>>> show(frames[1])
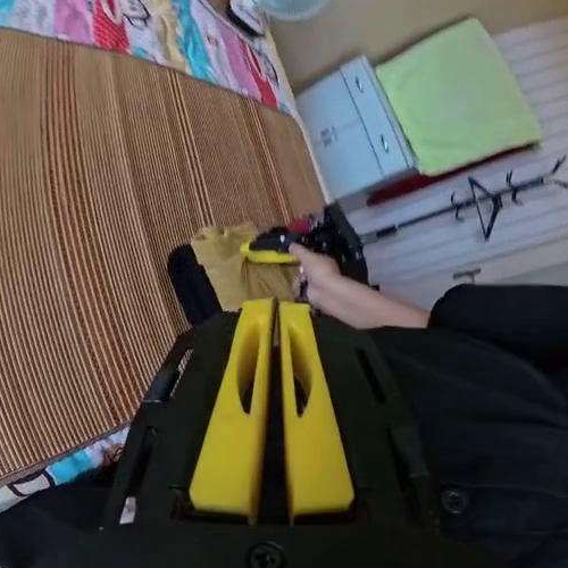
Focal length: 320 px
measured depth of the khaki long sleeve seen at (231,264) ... 0.59m
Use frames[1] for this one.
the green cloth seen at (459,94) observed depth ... 1.72m
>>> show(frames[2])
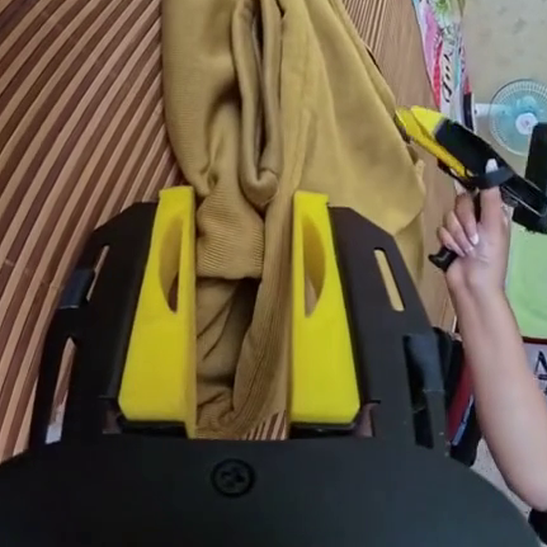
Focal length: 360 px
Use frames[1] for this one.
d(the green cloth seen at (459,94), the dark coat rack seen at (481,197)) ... 0.70m
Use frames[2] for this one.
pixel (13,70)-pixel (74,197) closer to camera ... pixel (13,70)
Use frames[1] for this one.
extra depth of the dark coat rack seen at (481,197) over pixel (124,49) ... 1.31m
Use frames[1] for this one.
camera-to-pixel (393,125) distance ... 1.86m
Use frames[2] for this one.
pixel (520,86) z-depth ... 1.17m
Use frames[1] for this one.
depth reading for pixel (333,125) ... 2.04m
